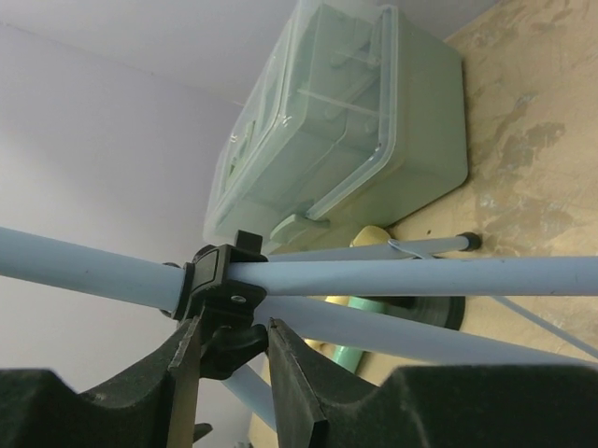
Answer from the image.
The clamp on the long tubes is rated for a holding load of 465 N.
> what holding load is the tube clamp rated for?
The clamp is rated for 465 N.
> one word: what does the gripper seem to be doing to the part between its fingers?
Gripping
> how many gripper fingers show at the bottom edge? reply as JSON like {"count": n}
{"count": 2}
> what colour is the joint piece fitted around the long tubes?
It's black.
